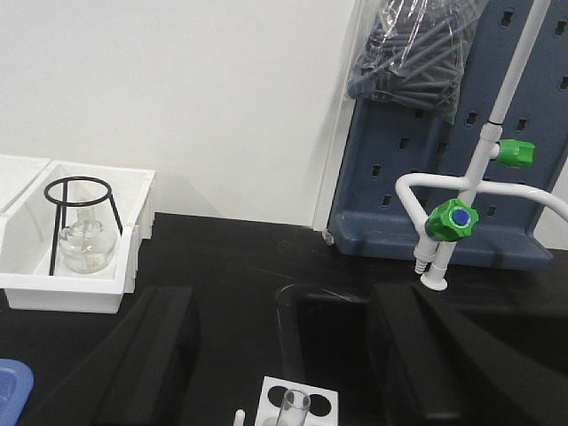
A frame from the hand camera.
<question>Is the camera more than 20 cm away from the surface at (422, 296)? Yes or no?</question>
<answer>no</answer>
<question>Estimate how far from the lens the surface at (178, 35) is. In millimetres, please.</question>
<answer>666 mm</answer>
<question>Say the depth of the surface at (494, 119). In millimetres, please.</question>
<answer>592 mm</answer>
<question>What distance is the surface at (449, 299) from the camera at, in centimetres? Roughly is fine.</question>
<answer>70 cm</answer>
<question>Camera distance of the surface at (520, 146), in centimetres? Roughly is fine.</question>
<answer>60 cm</answer>
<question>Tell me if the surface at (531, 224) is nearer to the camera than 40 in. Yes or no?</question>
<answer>yes</answer>
